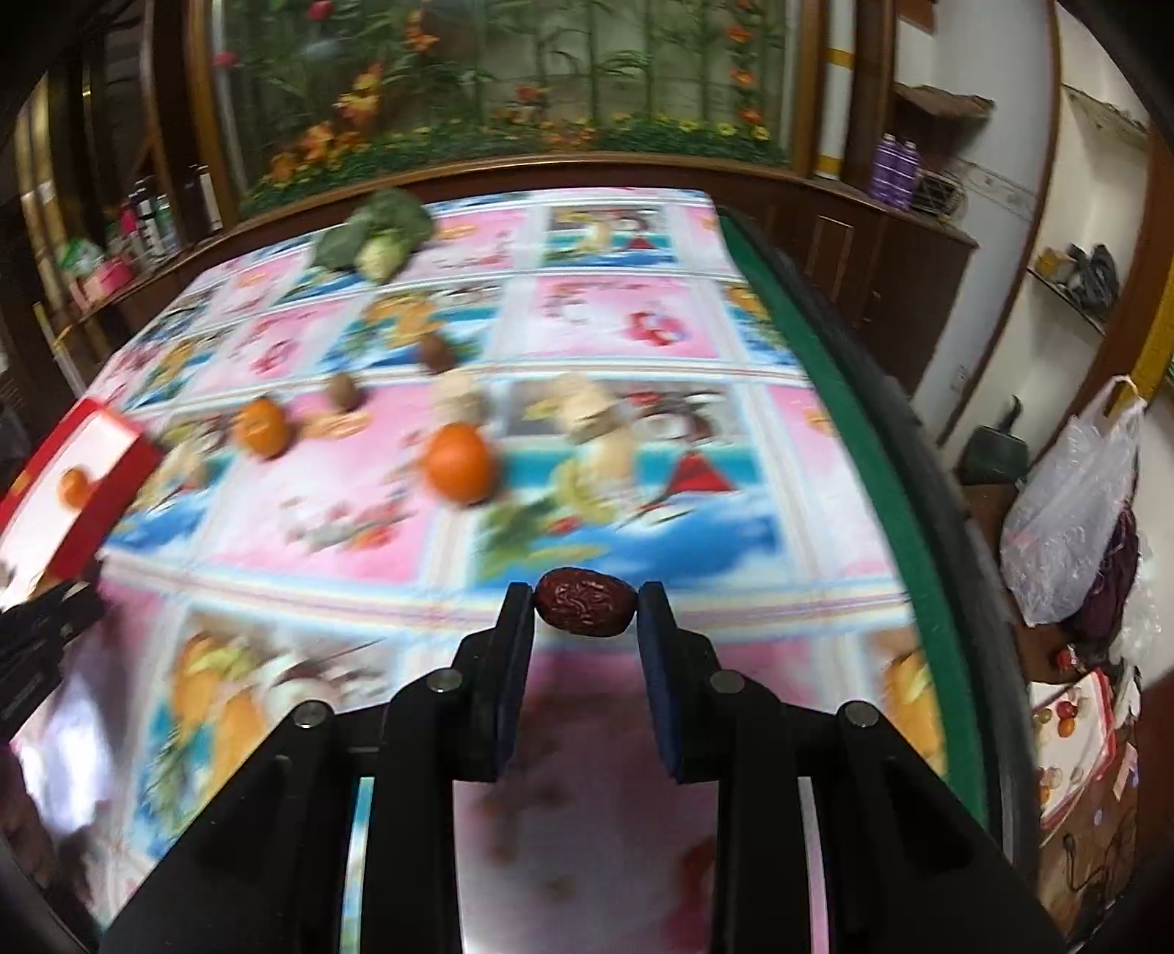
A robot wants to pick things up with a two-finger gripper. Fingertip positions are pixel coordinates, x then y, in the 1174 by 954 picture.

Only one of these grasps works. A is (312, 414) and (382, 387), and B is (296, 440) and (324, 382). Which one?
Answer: A

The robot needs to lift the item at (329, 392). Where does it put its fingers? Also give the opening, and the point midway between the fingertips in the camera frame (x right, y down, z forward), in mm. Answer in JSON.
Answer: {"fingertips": [[322, 400], [373, 403]], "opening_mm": 39, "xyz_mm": [-133, -46, 228]}

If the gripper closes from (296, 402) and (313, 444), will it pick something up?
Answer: No

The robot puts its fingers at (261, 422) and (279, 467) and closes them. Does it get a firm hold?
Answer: Yes

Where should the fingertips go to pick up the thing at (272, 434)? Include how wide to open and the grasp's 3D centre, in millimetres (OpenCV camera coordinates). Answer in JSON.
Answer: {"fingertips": [[232, 465], [304, 409]], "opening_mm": 55, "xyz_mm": [-177, -27, 210]}

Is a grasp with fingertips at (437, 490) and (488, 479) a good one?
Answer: No

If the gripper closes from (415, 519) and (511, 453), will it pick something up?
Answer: Yes

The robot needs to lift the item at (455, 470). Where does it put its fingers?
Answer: [[391, 496], [537, 473]]

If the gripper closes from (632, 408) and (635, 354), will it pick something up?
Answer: No

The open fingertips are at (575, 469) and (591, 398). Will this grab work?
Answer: Yes

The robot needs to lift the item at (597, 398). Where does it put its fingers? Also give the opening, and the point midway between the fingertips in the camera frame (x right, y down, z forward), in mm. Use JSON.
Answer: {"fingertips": [[546, 445], [625, 418]], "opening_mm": 40, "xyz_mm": [2, -24, 205]}

